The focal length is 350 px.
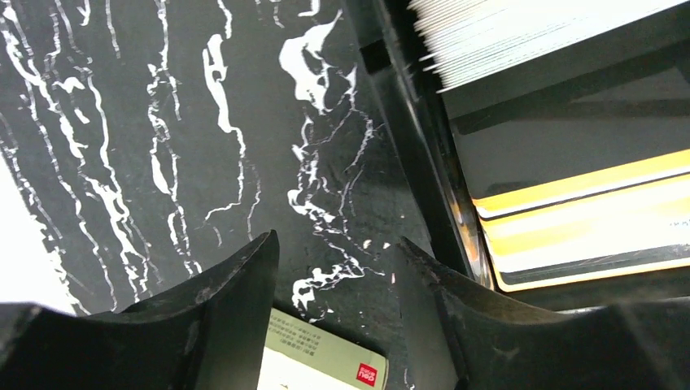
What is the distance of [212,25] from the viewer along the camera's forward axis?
0.595 feet

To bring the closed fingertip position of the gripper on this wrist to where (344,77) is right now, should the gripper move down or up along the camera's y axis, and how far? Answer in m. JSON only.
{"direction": "up", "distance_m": 0.078}

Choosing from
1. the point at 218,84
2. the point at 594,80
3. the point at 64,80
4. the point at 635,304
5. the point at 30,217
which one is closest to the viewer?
the point at 635,304

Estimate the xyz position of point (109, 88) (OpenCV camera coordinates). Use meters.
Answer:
(-0.143, -0.069, 0.217)

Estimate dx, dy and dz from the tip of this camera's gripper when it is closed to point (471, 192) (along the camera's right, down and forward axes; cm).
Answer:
(6.0, -2.0, 0.4)

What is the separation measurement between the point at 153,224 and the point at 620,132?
278mm

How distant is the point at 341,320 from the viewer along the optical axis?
0.247 meters

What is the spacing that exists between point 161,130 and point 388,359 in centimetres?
21.8

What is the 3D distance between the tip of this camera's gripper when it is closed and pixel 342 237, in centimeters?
6.7

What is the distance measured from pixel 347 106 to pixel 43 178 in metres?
0.255

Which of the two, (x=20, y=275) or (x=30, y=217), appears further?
(x=20, y=275)

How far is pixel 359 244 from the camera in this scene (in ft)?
0.704

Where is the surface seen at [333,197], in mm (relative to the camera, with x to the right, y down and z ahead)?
(-3, -1, 205)

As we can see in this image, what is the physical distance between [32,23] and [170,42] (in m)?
0.099

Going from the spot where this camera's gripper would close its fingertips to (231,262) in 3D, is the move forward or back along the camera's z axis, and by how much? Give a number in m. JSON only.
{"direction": "back", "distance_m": 0.041}

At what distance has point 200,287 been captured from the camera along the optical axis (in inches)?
3.45

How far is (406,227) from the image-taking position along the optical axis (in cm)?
20.0

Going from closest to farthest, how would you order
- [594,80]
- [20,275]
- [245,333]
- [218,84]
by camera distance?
[245,333] < [594,80] < [218,84] < [20,275]

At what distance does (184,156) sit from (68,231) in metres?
0.156

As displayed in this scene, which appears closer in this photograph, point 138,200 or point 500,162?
point 500,162

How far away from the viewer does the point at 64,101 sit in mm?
232

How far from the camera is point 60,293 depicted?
34.0 cm

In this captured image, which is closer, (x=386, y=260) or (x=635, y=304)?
(x=635, y=304)

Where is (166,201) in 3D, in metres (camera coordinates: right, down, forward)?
(-0.120, 0.002, 0.245)

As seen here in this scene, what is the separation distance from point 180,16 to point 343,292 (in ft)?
0.619

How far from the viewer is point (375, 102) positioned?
0.175 meters

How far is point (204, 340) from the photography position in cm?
6.9
